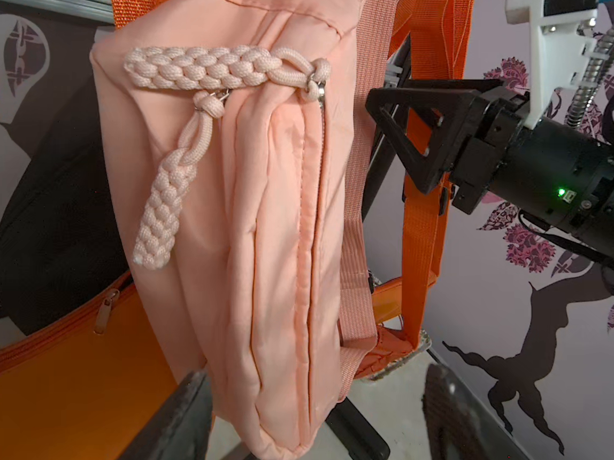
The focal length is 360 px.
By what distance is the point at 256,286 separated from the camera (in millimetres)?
152

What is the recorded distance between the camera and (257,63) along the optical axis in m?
0.128

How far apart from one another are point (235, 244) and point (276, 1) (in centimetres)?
10.0

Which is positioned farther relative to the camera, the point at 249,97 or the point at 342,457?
the point at 342,457

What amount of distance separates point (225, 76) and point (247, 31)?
0.031 meters

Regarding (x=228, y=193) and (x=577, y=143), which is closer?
(x=228, y=193)

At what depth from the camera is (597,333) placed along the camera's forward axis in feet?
2.059

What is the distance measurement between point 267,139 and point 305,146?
0.021 metres

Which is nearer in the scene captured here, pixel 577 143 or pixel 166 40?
pixel 166 40

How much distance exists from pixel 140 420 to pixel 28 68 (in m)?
0.394

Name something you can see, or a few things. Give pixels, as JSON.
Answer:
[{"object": "black bag", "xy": [58, 225]}]

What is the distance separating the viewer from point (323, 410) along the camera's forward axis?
0.211m

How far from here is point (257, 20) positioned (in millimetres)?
148

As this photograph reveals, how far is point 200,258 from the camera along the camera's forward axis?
0.156m

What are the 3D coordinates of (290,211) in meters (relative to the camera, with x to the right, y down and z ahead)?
(-0.007, -0.008, 0.153)

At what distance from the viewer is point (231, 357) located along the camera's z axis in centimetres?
16.1

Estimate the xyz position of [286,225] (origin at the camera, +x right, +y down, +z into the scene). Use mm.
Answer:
(-8, -2, 153)

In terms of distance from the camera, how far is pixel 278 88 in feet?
0.442
